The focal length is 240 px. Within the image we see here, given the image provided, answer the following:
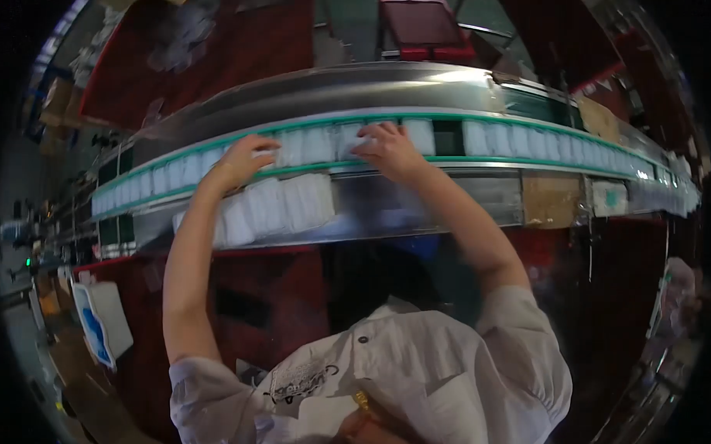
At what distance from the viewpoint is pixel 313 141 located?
43.3 cm

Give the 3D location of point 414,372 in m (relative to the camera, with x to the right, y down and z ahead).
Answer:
(0.057, 0.144, 0.190)

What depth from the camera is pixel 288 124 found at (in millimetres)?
425

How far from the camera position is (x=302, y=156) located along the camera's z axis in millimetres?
439

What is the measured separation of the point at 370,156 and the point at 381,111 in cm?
12.2

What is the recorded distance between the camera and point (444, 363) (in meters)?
0.185

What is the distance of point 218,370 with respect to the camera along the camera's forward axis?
20.5 cm

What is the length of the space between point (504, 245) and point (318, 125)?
0.385m

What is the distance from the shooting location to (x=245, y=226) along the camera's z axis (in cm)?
35.7

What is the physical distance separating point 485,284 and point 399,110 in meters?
0.352

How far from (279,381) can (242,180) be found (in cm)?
27.6

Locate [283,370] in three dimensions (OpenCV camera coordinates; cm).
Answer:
(-8.5, 17.5, 23.2)

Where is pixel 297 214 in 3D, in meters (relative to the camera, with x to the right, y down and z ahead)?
(-0.089, -0.012, 0.360)

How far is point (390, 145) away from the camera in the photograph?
361mm

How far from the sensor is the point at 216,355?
0.235 m

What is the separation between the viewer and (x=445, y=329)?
0.739ft
